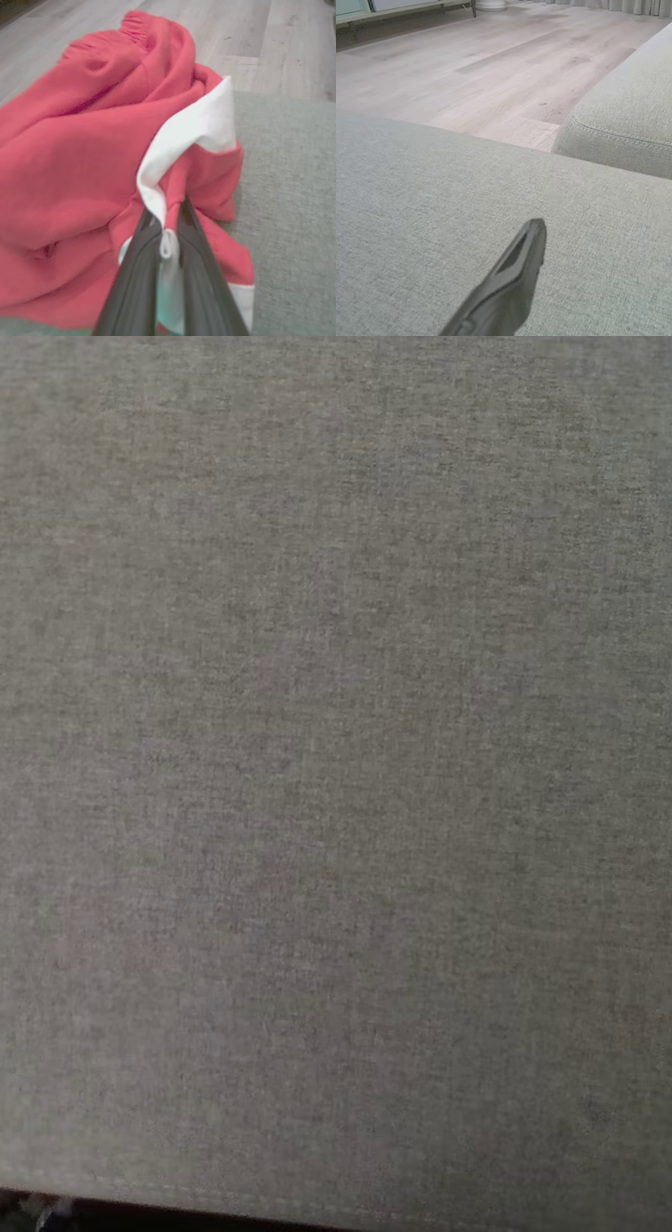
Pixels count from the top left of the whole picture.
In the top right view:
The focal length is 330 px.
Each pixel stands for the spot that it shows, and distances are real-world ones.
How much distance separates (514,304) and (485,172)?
0.209 meters

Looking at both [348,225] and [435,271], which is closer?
[435,271]

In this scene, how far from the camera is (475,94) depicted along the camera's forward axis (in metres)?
1.506

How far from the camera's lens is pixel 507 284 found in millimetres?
81

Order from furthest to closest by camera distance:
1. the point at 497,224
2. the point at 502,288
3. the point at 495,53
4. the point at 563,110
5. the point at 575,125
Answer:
the point at 495,53 → the point at 563,110 → the point at 575,125 → the point at 497,224 → the point at 502,288

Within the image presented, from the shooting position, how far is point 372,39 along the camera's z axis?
241.8 centimetres

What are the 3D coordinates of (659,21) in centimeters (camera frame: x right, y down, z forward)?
(134.0, -131.4, 279.2)

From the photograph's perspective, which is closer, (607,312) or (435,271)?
(607,312)

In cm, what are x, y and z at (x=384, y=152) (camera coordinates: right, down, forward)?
(-10.0, -1.2, 33.2)

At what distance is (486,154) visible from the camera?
32.6 cm

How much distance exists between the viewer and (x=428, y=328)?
161 mm

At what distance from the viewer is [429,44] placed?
222.9cm

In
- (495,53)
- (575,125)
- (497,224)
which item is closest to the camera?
(497,224)

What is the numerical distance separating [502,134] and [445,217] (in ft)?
3.105

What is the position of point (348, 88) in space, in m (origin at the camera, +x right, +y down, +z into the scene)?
(-0.622, -0.325, 1.658)

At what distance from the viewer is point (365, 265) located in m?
0.202

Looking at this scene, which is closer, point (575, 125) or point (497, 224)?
point (497, 224)

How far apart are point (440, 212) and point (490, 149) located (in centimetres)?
11.4

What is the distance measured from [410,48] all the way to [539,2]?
2064 millimetres

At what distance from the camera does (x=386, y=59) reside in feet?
6.552

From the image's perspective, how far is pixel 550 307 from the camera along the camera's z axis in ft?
0.516

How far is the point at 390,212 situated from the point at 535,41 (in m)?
2.170

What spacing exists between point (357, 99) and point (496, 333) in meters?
1.583
